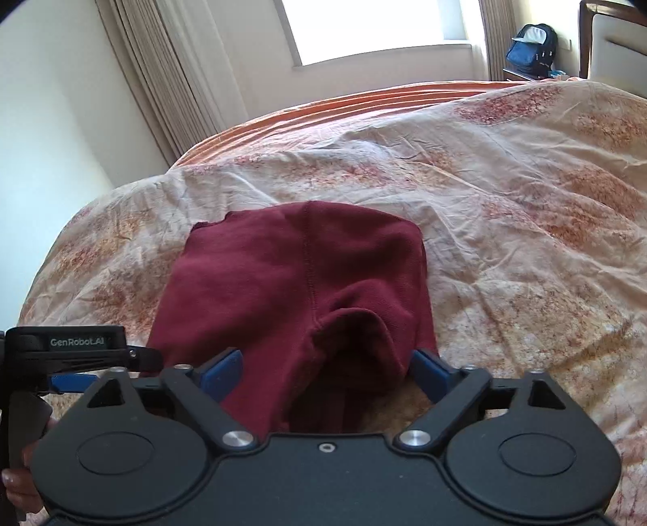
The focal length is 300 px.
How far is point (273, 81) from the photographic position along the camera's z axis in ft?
6.731

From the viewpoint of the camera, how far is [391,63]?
1957 mm

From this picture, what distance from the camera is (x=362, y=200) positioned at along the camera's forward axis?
1.133 feet

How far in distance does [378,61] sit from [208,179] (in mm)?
2234

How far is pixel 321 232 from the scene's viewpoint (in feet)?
0.923

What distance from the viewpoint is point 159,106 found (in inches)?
76.91

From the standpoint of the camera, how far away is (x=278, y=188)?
1.380 feet

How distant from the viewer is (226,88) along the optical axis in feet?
6.537

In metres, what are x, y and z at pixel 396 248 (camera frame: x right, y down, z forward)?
(0.060, -0.027, 0.260)

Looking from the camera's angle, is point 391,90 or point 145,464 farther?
point 391,90

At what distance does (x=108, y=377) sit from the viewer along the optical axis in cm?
7.3

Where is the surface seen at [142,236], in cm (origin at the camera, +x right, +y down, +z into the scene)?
(-31.2, -7.1, 43.6)

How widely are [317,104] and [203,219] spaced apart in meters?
1.013

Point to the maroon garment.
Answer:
[299,283]

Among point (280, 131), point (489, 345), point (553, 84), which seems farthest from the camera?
point (280, 131)

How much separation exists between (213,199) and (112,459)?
456 millimetres

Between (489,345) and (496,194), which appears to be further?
(496,194)

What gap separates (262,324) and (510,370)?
192mm
